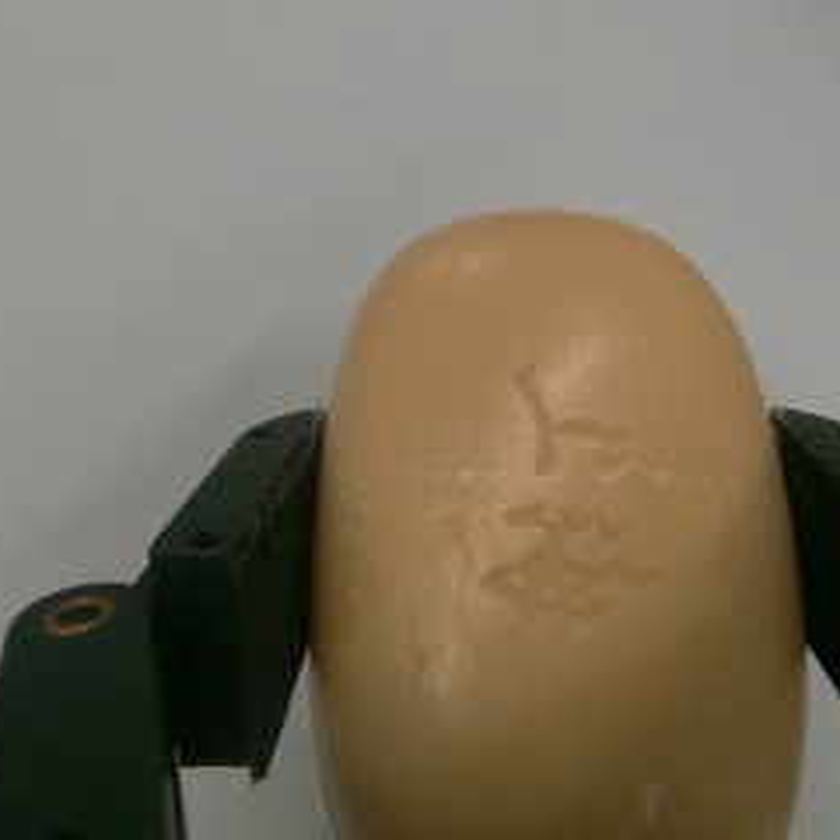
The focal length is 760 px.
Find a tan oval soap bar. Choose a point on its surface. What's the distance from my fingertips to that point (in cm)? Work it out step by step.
Where the fingertips would meet: at (530, 470), depth ≈ 11.4 cm
Tan oval soap bar: at (561, 645), depth ≈ 7.3 cm
Ahead = object depth - fingertip depth = 7.3 - 11.4 = -4.1 cm
Right of the fingertips ≈ 0.0 cm
Down from the fingertips ≈ 1.4 cm
Distance = √(ahead² + right² + down²) = √((-4.1)² + 0.0² + 1.4²) = 4.3 cm
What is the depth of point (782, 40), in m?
0.223
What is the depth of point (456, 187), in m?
0.195
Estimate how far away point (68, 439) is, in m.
0.161
